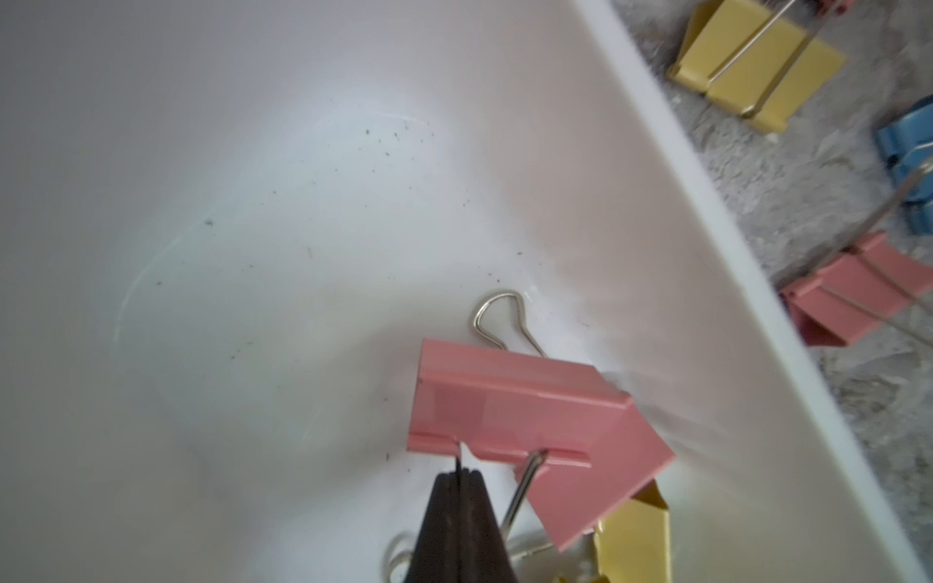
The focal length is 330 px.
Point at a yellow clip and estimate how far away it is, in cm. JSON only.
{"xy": [759, 90], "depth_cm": 11.5}
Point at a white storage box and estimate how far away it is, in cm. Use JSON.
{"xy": [283, 175], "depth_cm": 10.3}
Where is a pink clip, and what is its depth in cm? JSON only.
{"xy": [510, 403], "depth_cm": 8.4}
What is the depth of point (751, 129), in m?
0.128
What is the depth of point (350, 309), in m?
0.109
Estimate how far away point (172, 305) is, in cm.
10.1
